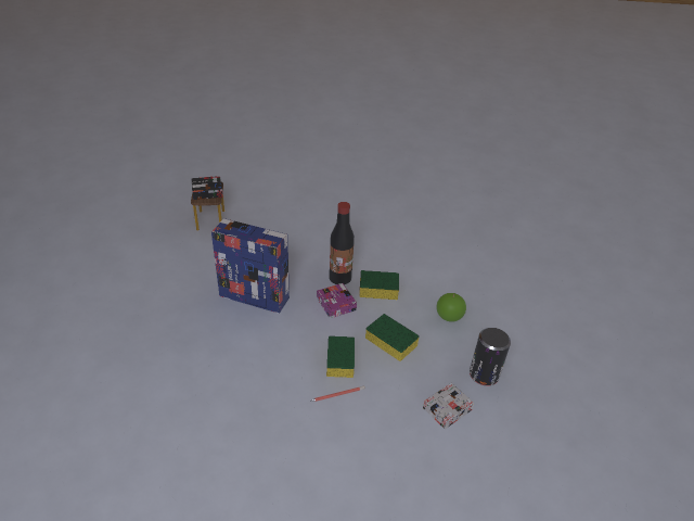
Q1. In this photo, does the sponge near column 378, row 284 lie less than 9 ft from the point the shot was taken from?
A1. yes

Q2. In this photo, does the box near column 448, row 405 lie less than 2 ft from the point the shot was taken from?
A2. no

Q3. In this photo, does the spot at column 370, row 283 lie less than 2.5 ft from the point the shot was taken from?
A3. no

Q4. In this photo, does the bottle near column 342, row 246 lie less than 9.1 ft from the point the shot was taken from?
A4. yes

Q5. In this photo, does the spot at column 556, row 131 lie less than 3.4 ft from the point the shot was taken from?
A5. no

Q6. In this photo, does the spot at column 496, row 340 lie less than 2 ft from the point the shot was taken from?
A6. no

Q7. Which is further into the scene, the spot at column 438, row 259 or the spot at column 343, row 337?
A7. the spot at column 438, row 259

